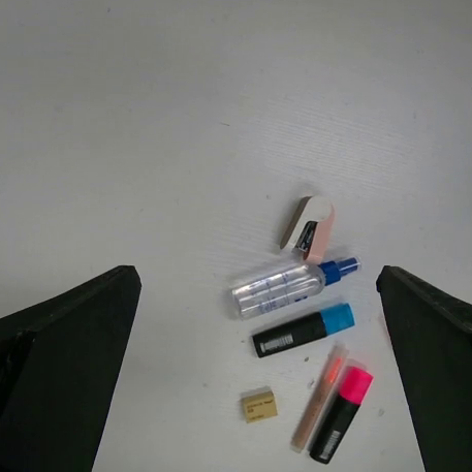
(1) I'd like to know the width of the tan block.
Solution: around 34 mm
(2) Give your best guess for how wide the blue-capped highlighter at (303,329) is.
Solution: around 28 mm
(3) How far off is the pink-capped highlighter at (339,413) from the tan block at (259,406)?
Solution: around 85 mm
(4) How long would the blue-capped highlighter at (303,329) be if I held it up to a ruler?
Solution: around 105 mm
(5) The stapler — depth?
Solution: around 395 mm
